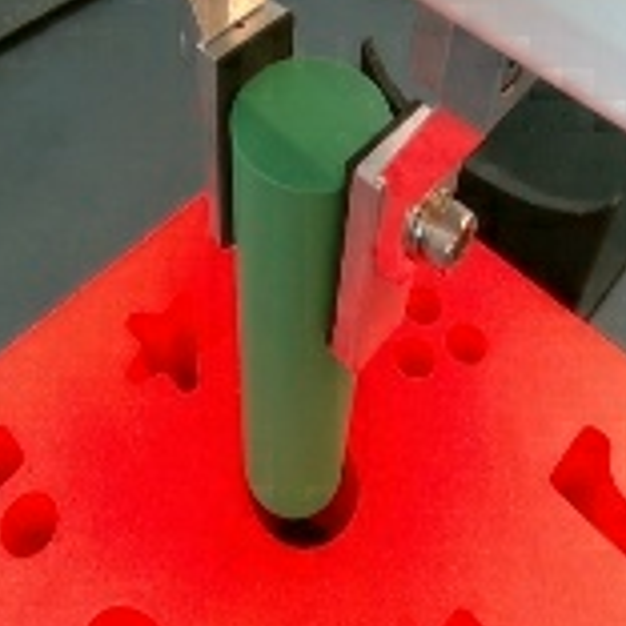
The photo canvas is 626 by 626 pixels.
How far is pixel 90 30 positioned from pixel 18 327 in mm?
205

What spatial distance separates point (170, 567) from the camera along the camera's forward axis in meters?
0.180

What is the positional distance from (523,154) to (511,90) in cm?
26.5

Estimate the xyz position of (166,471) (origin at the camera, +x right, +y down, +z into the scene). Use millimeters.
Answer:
(-47, 38, 198)

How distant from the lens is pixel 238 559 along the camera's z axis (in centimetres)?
18.3

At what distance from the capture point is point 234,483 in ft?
0.645

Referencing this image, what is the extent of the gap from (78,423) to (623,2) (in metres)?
0.184

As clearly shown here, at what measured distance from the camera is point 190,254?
25.0cm

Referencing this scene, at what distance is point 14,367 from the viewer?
217mm

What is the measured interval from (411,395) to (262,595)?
0.245 feet

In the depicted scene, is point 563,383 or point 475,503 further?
point 563,383

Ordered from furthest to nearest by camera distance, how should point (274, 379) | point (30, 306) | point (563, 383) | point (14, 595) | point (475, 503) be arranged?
point (30, 306)
point (563, 383)
point (475, 503)
point (14, 595)
point (274, 379)

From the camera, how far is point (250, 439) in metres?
0.171

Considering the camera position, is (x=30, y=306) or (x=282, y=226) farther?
(x=30, y=306)

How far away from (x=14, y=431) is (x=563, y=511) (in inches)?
7.06

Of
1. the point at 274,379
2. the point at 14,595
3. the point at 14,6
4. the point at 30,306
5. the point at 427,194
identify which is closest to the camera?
the point at 427,194

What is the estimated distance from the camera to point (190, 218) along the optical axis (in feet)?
0.857

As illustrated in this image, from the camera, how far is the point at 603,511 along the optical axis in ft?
0.692

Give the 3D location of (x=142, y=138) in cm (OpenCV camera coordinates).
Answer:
(-10.1, -7.7, 37.2)

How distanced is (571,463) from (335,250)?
13.5 centimetres

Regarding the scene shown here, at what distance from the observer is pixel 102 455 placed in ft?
0.656

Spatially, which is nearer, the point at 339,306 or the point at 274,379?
the point at 339,306

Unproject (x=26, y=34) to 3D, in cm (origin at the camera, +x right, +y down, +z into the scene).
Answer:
(-19.6, -14.3, 42.7)
